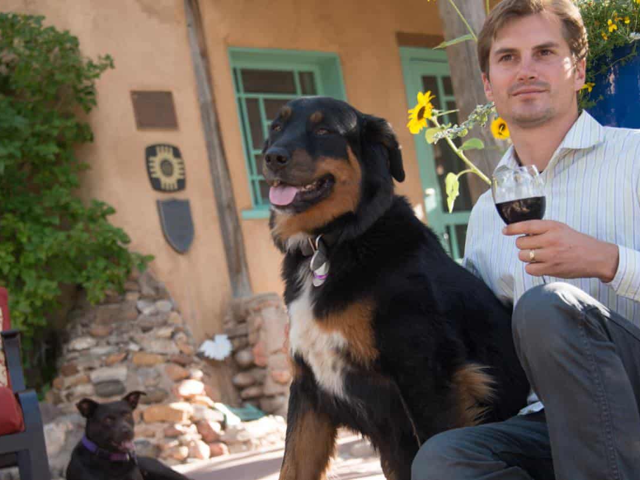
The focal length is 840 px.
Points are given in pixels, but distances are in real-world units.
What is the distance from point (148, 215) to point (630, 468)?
16.1 ft

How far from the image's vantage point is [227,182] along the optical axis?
642 cm

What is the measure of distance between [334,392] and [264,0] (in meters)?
5.25

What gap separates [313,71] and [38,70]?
2.48 meters

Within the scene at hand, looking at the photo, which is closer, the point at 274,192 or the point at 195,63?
the point at 274,192

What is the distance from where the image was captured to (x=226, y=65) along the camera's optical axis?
6574 mm

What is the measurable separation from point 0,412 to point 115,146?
10.4 feet

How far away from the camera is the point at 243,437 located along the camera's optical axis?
5.47 meters

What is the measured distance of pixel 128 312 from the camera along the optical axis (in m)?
5.77

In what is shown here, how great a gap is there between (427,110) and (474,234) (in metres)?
0.86

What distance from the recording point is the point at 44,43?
5611mm

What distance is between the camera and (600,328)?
1559 millimetres

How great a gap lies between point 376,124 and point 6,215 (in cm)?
359

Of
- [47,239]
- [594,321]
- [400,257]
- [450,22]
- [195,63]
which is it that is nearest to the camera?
[594,321]

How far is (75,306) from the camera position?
19.1 ft

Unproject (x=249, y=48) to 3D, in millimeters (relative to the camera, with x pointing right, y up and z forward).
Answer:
(-564, 1530, 6733)

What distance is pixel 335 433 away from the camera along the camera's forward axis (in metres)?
2.34

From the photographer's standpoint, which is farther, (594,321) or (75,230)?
(75,230)

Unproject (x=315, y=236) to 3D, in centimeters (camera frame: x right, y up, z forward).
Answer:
(-1, 1, 237)

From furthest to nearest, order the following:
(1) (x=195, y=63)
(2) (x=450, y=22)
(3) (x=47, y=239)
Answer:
(1) (x=195, y=63), (3) (x=47, y=239), (2) (x=450, y=22)

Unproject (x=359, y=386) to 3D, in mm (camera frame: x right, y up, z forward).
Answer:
(101, -372, 2133)

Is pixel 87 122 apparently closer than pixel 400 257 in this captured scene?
No

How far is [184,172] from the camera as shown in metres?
6.26
